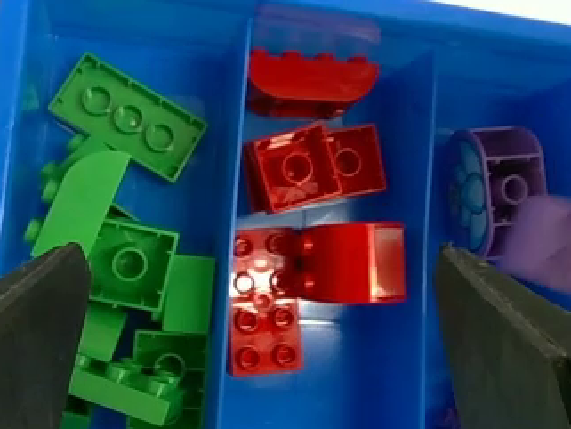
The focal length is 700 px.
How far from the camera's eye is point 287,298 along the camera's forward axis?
308 mm

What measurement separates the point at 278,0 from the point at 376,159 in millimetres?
91

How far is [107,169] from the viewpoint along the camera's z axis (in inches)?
9.91

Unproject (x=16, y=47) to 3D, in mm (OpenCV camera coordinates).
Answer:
(-91, -56, 232)

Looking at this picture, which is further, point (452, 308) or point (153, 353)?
point (153, 353)

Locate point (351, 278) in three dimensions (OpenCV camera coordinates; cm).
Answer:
(2.6, 2.5, 27.6)

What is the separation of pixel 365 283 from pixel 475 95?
0.137 m

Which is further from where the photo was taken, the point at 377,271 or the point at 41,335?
the point at 377,271

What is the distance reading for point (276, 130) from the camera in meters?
0.330

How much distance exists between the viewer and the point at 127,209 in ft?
1.015

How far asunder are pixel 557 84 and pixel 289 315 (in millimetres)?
173

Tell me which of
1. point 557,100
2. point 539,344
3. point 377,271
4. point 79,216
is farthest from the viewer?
point 557,100

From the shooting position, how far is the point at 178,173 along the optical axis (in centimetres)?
30.5

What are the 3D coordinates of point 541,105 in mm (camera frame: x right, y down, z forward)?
(130, -55, 349)

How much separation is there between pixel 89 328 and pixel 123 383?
0.081 feet

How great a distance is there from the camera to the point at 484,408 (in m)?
0.115

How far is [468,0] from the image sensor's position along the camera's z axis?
14.62 inches

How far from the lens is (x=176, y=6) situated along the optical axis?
26.8 cm

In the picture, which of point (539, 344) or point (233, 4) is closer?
point (539, 344)

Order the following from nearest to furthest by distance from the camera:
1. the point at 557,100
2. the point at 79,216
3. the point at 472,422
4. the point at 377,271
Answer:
the point at 472,422 → the point at 79,216 → the point at 377,271 → the point at 557,100

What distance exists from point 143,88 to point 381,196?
0.118m

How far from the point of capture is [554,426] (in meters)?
0.086

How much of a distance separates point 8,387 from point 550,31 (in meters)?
0.254
